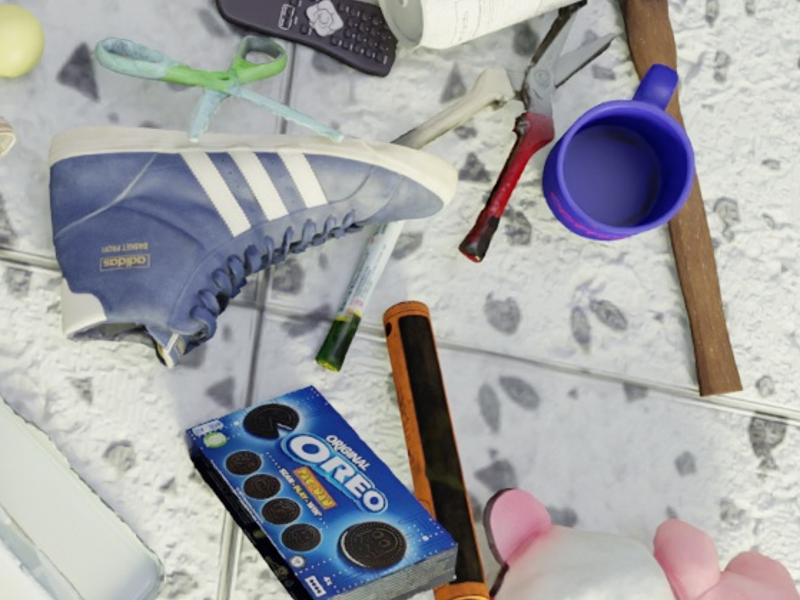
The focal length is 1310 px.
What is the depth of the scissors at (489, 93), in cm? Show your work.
Edge pixels: (402, 145), (585, 1)
True span across the view ≈ 14.5 cm
Span in pixels = √((585 - 402)² + (145 - 1)²) = 233 px
Distance from the camera = focal length × true span / span in pixels = 1310 × 14.5 / 233 = 81.5 cm
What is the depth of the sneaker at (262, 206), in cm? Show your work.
Edge pixels: (49, 175), (455, 193)
True span across the view ≈ 22.4 cm
Span in pixels = √((455 - 49)² + (193 - 175)²) = 406 px
Distance from the camera = focal length × true span / span in pixels = 1310 × 22.4 / 406 = 72.3 cm
